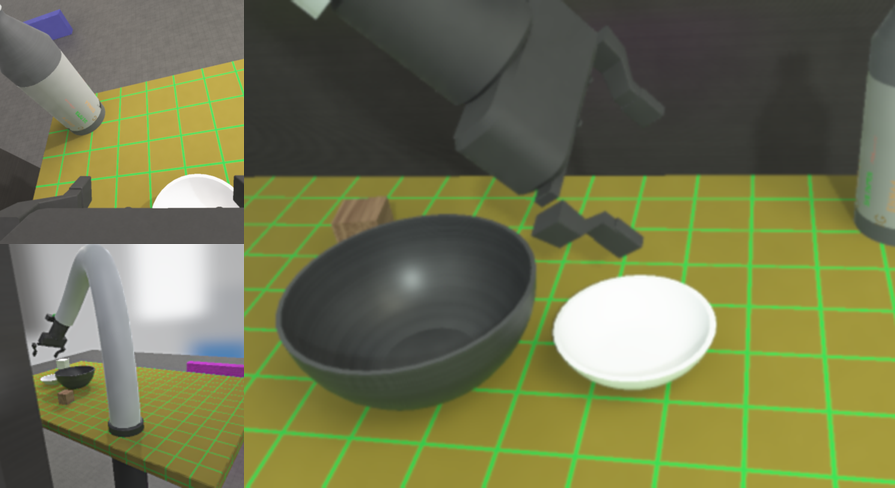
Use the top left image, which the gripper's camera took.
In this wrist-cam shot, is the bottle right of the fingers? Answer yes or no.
no
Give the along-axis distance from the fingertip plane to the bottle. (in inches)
4.1 inches
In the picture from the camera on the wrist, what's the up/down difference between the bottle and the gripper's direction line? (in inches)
up: 3.7 inches
